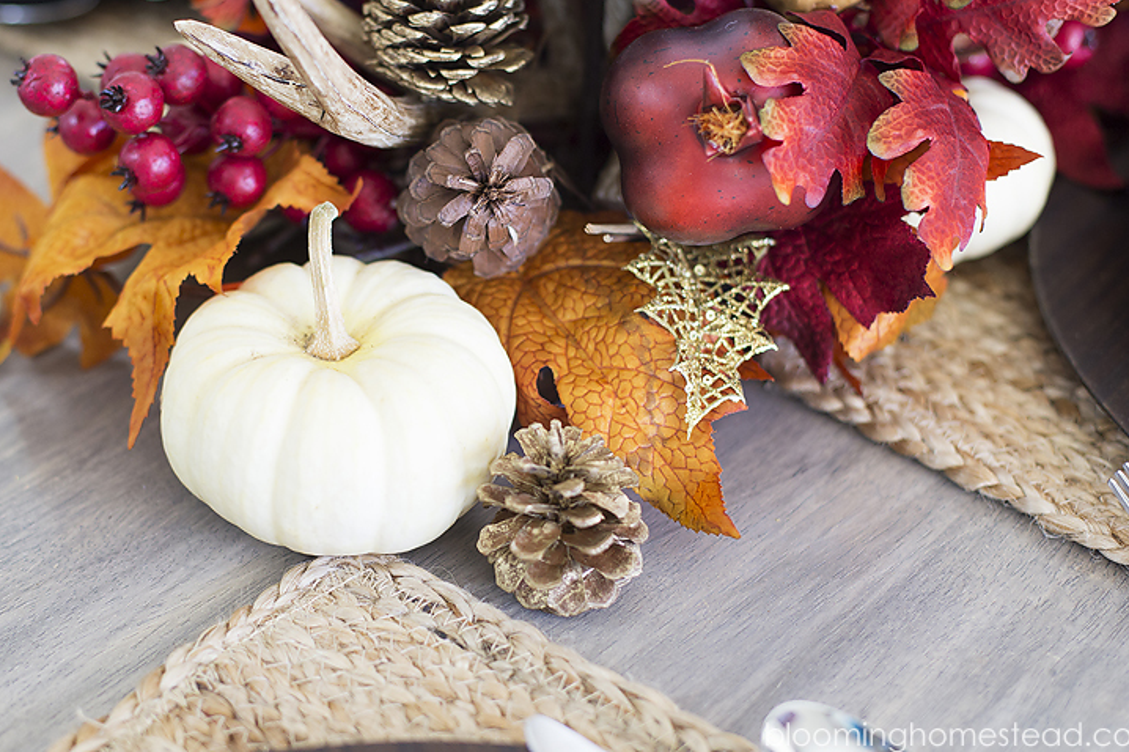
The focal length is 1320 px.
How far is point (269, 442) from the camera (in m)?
0.329
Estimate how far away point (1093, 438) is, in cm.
38.4
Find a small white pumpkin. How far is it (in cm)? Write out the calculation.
Position in the image: (338, 405)
Edges: (162, 405), (514, 405)
Size in the image = 514 - 162 = 352 px
Real size: about 9.0 cm
Distance from the camera = focal length * real size / size in the image = 1320 * 9.0 / 352 = 33.8 cm
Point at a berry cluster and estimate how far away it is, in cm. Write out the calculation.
Position in the image: (189, 126)
Edges: (13, 79), (397, 192)
Size in the image = sqrt((397 - 13)^2 + (192 - 79)^2) = 400 px
Real size: about 11.4 cm
Distance from the camera = focal length * real size / size in the image = 1320 * 11.4 / 400 = 37.6 cm
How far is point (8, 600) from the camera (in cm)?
34.6
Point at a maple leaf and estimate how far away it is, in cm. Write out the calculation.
Position in the image: (165, 255)
Edges: (11, 321), (323, 170)
Size in the image = sqrt((323 - 11)^2 + (321 - 170)^2) = 347 px
Real size: about 10.0 cm
Distance from the camera = focal length * real size / size in the image = 1320 * 10.0 / 347 = 38.0 cm
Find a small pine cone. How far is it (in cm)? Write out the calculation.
Position in the image: (563, 521)
Edges: (552, 420), (576, 614)
Size in the image = sqrt((576 - 552)^2 + (614 - 420)^2) = 195 px
Real size: about 4.9 cm
Distance from the camera = focal length * real size / size in the image = 1320 * 4.9 / 195 = 33.2 cm
